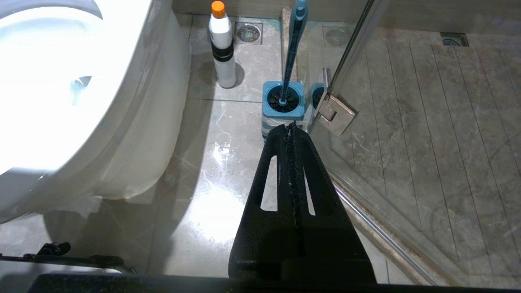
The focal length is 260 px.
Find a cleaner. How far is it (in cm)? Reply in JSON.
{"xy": [221, 45], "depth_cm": 68.0}
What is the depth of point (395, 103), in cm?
37.8
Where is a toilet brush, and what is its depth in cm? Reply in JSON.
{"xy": [292, 53], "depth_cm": 48.3}
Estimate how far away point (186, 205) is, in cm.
69.3
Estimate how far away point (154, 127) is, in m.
0.643
